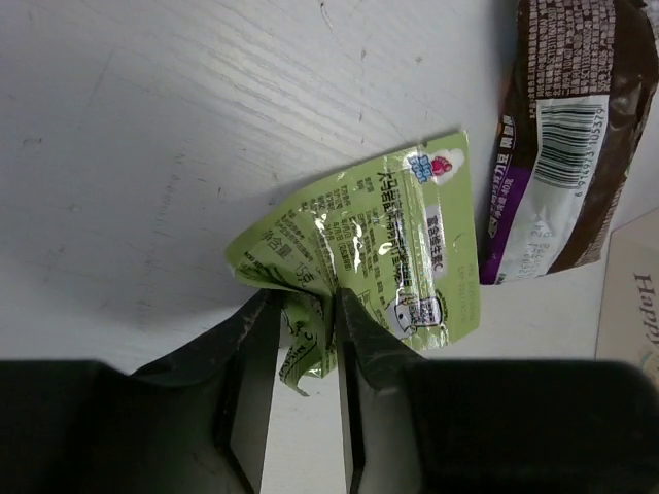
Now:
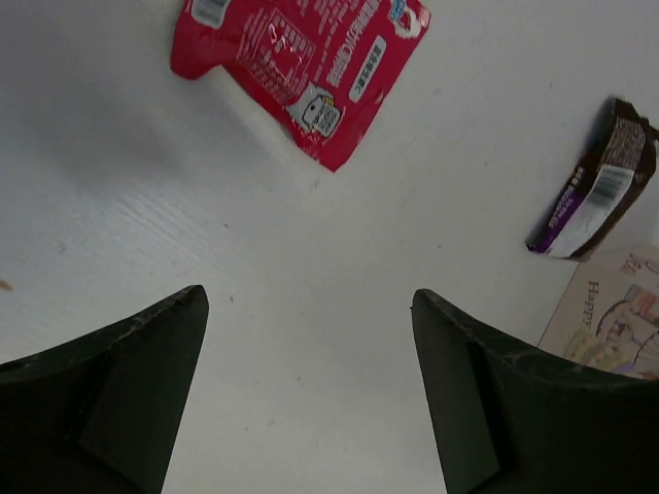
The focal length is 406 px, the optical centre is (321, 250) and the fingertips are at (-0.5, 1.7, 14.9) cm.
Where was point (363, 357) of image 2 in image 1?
out of view
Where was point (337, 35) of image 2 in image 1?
out of view
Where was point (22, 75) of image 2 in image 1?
out of view
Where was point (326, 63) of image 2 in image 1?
out of view
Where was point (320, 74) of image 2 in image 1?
out of view
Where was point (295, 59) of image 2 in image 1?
out of view
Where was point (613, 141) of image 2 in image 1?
[537, 50]
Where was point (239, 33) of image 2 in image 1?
out of view
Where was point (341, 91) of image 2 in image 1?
out of view
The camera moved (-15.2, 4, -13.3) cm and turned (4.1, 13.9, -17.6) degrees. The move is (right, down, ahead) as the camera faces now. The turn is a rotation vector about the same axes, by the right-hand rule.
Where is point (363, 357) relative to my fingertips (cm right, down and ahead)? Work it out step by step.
In image 1: out of view, so can't triangulate
Depth by eye ≈ 31.2 cm
Right of the camera = (x − centre x) × depth / focal length = (363 − 321) × 31.2 / 406 = 3.2 cm
Down from the camera = (y − centre y) × depth / focal length = (357 − 250) × 31.2 / 406 = 8.2 cm
From the fingertips = (right, down, depth) − fingertips = (3.2, 8.2, 31.2) − (-0.5, 1.7, 14.9) = (3.7, 6.5, 16.3) cm
Would the fingertips close on that exact spot? no
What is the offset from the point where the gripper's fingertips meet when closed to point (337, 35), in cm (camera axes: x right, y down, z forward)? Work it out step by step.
In image 1: out of view, so can't triangulate
Depth by eye ≈ 17.8 cm
Right of the camera ≈ 0.7 cm
Down from the camera ≈ -9.6 cm
From the fingertips = (right, down, depth) − fingertips = (0.7, -9.6, 17.8) − (-0.5, 1.7, 14.9) = (1.2, -11.3, 2.9) cm
Would the fingertips close on that exact spot? no
